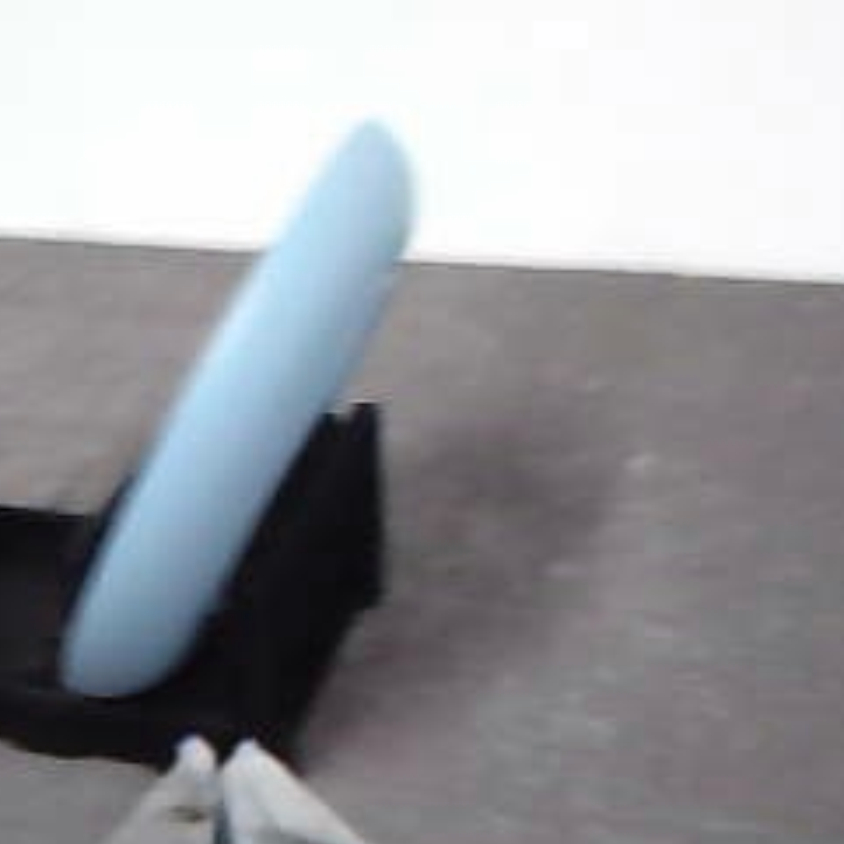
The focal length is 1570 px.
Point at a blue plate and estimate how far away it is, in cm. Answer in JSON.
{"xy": [285, 348], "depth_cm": 39.7}
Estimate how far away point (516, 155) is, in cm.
79.2
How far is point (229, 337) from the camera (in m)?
0.39
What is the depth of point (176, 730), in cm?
48.7
